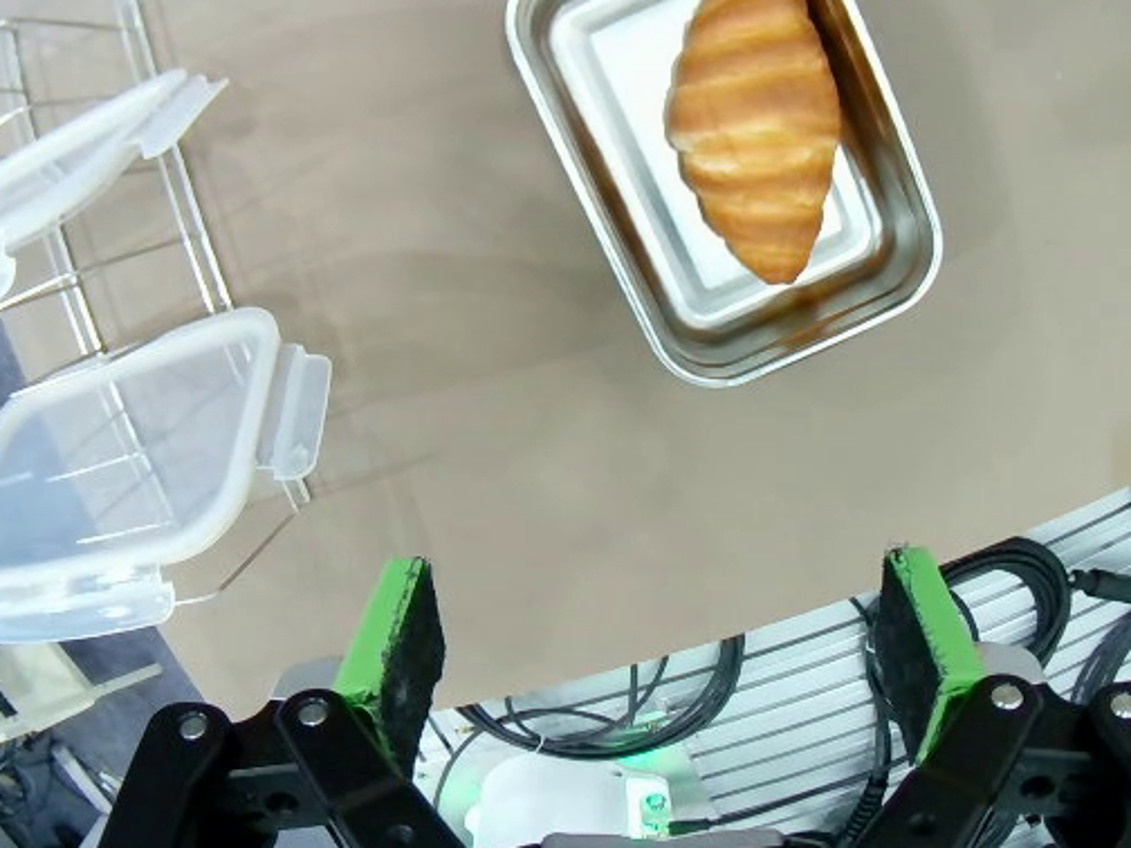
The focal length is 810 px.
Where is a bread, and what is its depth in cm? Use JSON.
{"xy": [755, 115], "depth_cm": 31.2}
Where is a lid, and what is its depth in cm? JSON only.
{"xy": [111, 472], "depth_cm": 36.0}
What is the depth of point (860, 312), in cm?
32.7
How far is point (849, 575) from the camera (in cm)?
41.9
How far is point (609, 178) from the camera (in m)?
0.351
